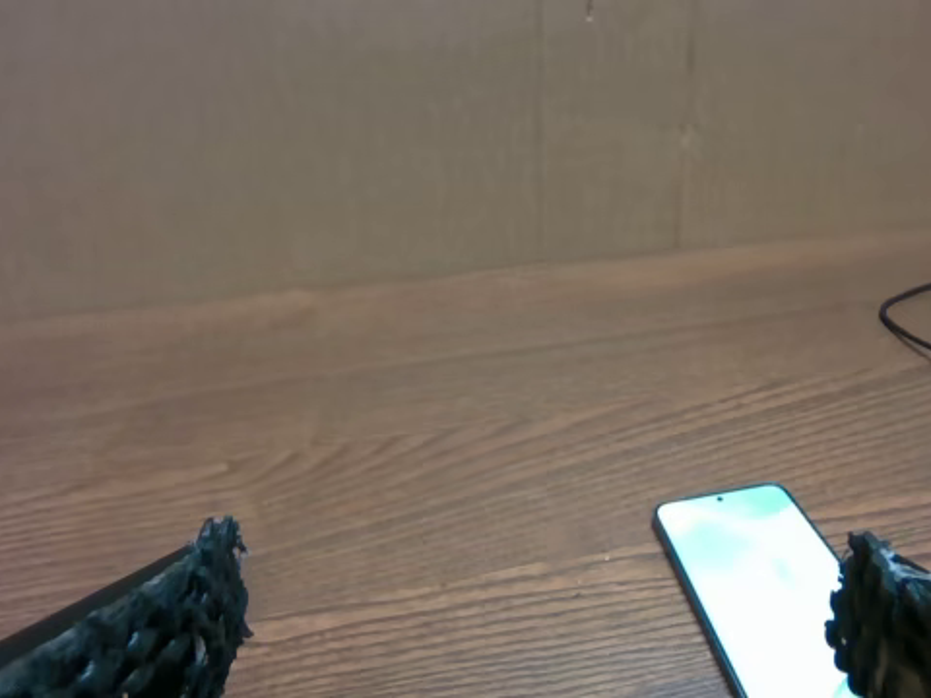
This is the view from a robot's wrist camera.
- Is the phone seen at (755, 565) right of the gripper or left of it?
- right
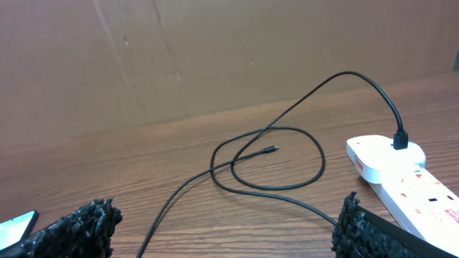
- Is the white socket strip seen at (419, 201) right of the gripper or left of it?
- right
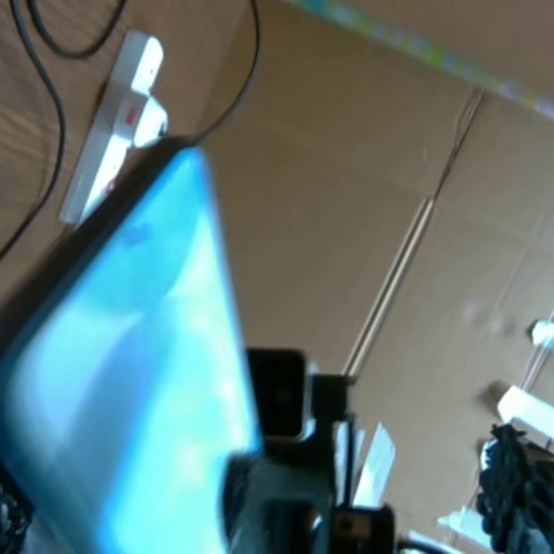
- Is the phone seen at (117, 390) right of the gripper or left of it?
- left
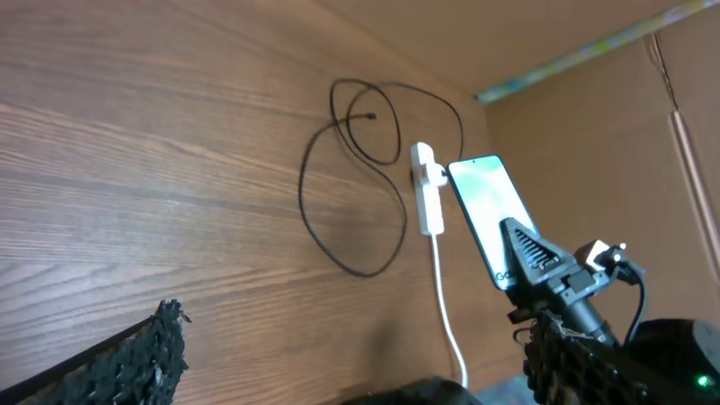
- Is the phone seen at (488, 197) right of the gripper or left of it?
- right
